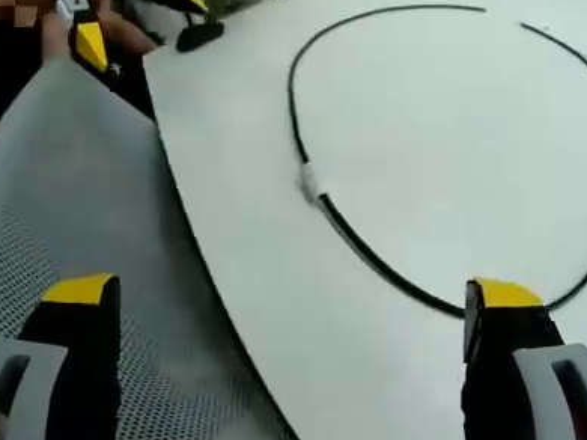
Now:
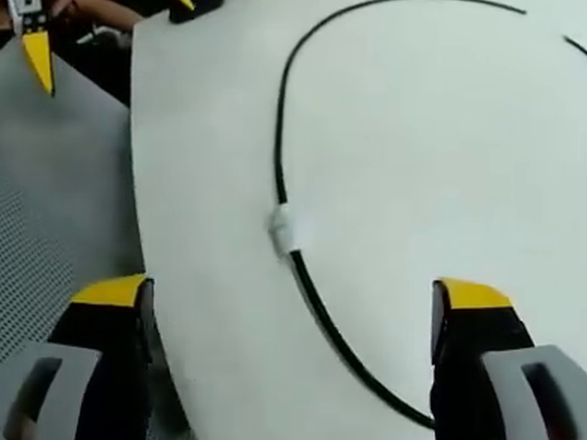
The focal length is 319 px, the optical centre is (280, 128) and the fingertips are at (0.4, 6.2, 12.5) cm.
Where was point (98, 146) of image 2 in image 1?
[133, 159]
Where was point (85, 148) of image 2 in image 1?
[121, 162]
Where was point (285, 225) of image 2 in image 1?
[311, 175]
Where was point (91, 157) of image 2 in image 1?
[128, 169]
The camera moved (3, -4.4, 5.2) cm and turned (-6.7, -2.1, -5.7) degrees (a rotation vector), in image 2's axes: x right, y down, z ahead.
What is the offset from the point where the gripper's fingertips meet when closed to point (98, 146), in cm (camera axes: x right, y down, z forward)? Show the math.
Match in image 1: (133, 159)
Lens distortion: too large to triangulate
Depth ≈ 28.6 cm
Right of the camera ≈ -18.5 cm
Down from the camera ≈ 1.9 cm
Offset = (right, down, depth) - fingertips = (-18.5, 1.9, 28.6) - (0.4, 6.2, 12.5) = (-18.9, -4.3, 16.1) cm
Would the fingertips close on that exact spot? no
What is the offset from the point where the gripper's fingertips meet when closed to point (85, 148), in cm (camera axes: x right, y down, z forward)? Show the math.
Match in image 1: (121, 162)
Lens distortion: too large to triangulate
Depth ≈ 26.9 cm
Right of the camera ≈ -19.1 cm
Down from the camera ≈ 1.9 cm
Offset = (right, down, depth) - fingertips = (-19.1, 1.9, 26.9) - (0.4, 6.2, 12.5) = (-19.5, -4.3, 14.4) cm
Would the fingertips close on that exact spot? no
